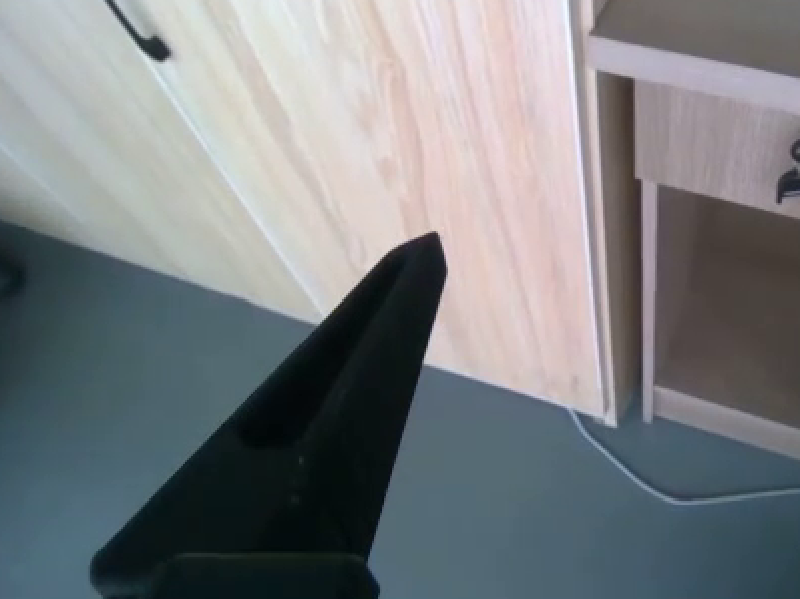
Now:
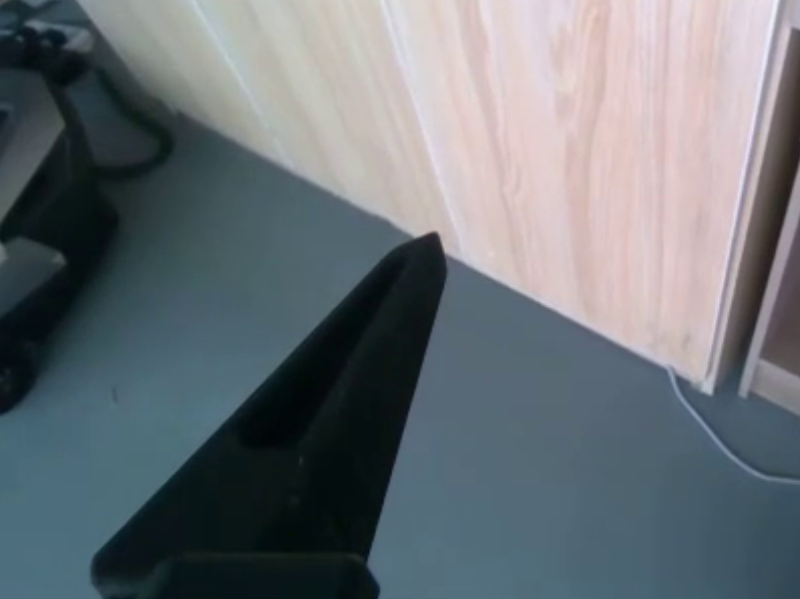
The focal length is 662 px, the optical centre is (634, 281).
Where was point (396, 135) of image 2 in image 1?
[223, 216]
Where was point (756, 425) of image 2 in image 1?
[665, 450]
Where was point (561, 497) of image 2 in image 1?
[473, 565]
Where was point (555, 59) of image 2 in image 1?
[363, 125]
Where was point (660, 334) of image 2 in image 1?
[548, 380]
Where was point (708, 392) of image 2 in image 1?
[612, 425]
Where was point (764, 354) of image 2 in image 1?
[659, 382]
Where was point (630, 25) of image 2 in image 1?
[429, 84]
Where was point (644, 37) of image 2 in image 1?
[446, 94]
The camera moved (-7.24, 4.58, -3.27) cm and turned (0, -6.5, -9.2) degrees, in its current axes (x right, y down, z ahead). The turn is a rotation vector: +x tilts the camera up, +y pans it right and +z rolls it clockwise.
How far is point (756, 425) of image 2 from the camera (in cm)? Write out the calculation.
Match in image 1: (665, 450)
Lens distortion: small
Corrected for the turn = (665, 450) rotated by (0, 6.5, 9.2) degrees = (713, 460)
Disparity in x = 713 − 756 = -43 px
Pixels from centre = 713 − 634 = 79 px
Depth = (focal length × move right − pixels from centre × move ahead) ÷ disparity = (662 × (-7.24) − 79 × (-3.27)) ÷ (-43) = (-4792.88 − (-258.33)) ÷ (-43) = -4534.55 ÷ (-43) = 105.5 cm
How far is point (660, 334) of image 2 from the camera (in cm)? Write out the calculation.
Match in image 1: (548, 380)
Lens distortion: small
Corrected for the turn = (548, 380) rotated by (0, 6.5, 9.2) degrees = (609, 370)
Disparity in x = 609 − 660 = -51 px
Pixels from centre = 609 − 634 = -25 px
Depth = (focal length × move right − pixels from centre × move ahead) ÷ disparity = (662 × (-7.24) − (-25) × (-3.27)) ÷ (-51) = (-4792.88 − 81.75) ÷ (-51) = -4874.63 ÷ (-51) = 95.6 cm
